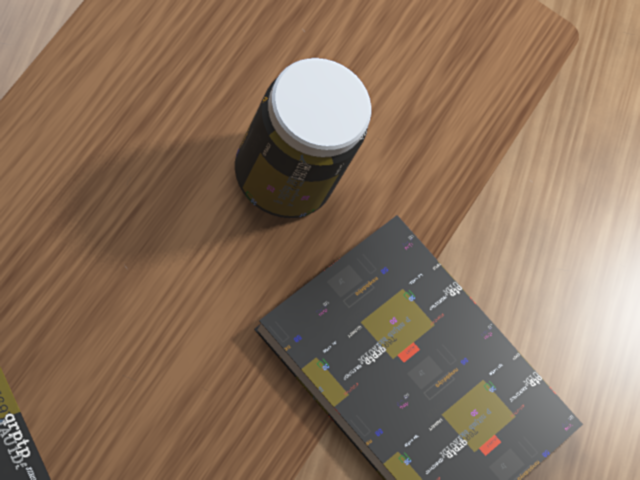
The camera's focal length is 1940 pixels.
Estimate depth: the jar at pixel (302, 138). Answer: about 4.3 feet
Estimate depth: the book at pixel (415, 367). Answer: about 4.5 feet
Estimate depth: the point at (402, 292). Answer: about 4.5 feet
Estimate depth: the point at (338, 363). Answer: about 4.4 feet
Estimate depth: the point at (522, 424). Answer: about 4.5 feet
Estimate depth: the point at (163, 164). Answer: about 4.6 feet
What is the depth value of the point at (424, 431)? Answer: about 4.4 feet
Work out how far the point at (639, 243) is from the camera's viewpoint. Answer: about 4.8 feet
